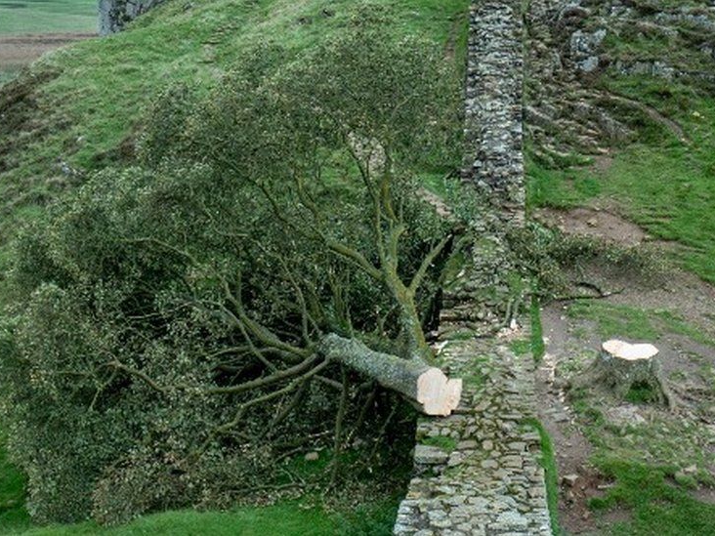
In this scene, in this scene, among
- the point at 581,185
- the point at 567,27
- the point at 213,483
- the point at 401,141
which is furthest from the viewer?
the point at 567,27

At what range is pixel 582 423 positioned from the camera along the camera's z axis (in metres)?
17.8

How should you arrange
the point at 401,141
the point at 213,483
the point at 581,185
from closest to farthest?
the point at 213,483 < the point at 401,141 < the point at 581,185

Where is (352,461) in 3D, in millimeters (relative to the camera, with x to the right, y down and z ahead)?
(-98, 3619, 17757)

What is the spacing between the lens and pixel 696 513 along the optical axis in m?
15.4

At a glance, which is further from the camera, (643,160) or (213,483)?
(643,160)

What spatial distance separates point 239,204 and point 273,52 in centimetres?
515

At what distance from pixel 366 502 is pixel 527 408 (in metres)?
3.25

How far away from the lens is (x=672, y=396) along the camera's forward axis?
1849 cm

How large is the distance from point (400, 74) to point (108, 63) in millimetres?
28953

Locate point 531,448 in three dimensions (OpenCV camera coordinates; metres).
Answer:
(2.88, 2.98, 15.52)

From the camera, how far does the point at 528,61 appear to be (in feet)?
118

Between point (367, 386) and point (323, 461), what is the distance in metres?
1.65

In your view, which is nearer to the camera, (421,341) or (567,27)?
(421,341)

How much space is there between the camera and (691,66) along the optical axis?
33.5 metres

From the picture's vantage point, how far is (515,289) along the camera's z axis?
21.9 m

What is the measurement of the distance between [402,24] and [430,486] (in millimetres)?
30766

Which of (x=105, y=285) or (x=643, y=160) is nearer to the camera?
(x=105, y=285)

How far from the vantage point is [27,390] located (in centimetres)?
1808

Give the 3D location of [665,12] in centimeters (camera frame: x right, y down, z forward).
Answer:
(1168, -971, 3544)

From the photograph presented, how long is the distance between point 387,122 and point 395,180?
1.90m

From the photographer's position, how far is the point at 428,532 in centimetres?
1338

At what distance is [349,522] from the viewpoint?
15.4 m
